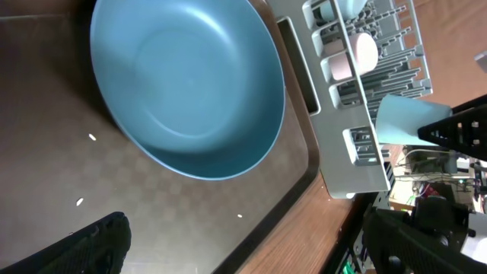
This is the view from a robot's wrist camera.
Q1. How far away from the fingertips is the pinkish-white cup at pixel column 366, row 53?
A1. 35.0 cm

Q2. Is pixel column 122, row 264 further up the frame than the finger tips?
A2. no

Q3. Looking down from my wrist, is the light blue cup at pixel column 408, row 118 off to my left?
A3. no

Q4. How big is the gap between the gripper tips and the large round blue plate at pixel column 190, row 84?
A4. 20.1 cm

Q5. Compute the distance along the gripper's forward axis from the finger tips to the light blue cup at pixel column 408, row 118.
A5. 25.3 cm

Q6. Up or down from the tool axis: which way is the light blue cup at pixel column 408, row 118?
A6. down

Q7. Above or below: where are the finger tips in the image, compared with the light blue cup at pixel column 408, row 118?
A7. below

